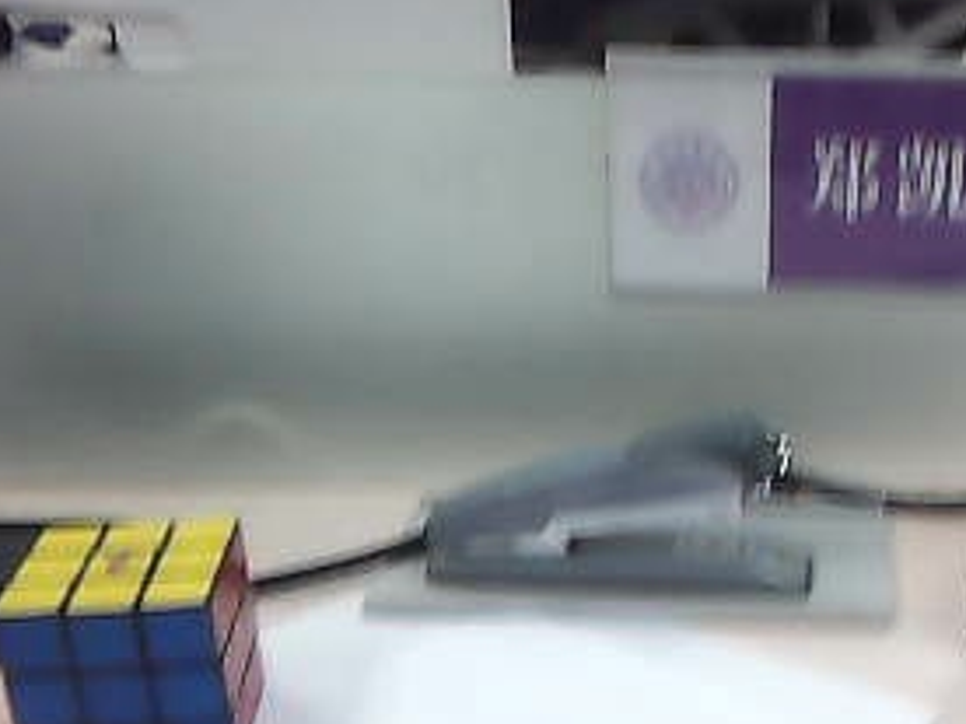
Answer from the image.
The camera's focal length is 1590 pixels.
Going by the photo, to move the colourful cube seen at (127, 617) to where the grey stapler is, would you go right or left?
Right
Would the grey stapler turn out too wide for fingers spreading to 3 centimetres? True or false?
True
